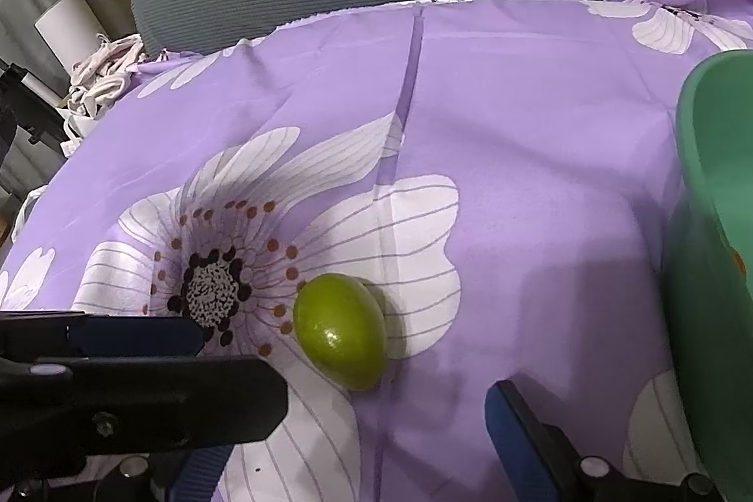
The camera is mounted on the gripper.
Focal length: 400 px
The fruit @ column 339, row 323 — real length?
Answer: 4.5 cm
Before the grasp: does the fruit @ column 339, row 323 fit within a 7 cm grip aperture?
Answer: yes
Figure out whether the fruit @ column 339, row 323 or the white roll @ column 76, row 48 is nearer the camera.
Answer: the fruit
